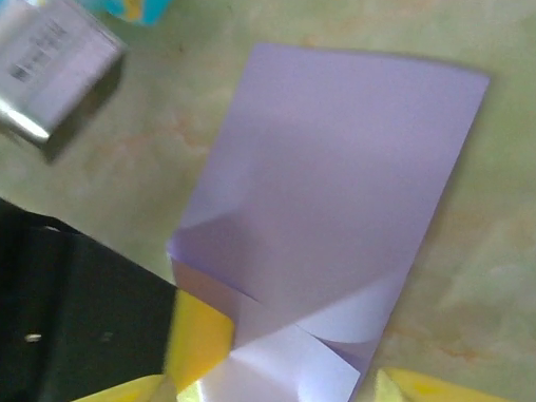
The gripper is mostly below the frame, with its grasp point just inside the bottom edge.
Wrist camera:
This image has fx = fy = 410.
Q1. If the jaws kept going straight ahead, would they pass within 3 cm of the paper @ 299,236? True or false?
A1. True

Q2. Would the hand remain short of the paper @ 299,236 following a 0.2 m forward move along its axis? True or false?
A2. False

